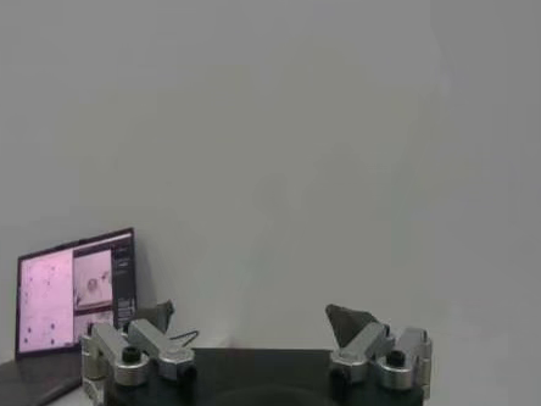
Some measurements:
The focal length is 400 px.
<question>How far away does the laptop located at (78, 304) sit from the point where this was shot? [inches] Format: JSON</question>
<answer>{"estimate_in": 33.9}</answer>
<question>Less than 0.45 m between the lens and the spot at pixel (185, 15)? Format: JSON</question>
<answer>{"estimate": false}</answer>
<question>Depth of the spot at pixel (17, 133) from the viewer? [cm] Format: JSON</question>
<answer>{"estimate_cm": 100.1}</answer>
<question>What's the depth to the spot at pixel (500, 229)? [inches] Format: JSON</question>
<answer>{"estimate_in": 26.1}</answer>
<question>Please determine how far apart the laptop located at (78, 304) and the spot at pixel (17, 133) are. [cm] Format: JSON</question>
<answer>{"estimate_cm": 49.2}</answer>
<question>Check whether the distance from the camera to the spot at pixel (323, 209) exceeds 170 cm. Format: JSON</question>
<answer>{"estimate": false}</answer>
